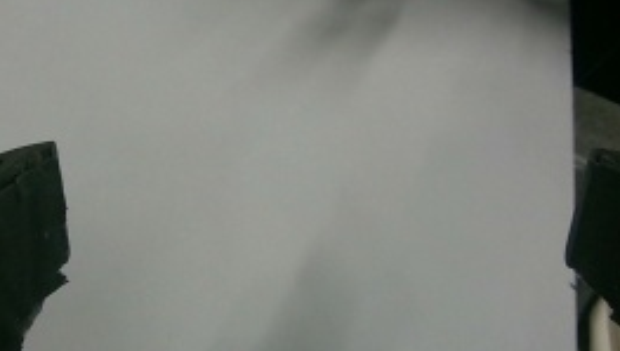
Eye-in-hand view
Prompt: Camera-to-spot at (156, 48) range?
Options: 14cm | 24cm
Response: 24cm

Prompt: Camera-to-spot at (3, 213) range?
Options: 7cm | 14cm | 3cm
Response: 7cm

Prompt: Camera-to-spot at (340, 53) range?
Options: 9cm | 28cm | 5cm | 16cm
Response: 28cm

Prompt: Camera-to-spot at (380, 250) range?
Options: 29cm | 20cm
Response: 20cm

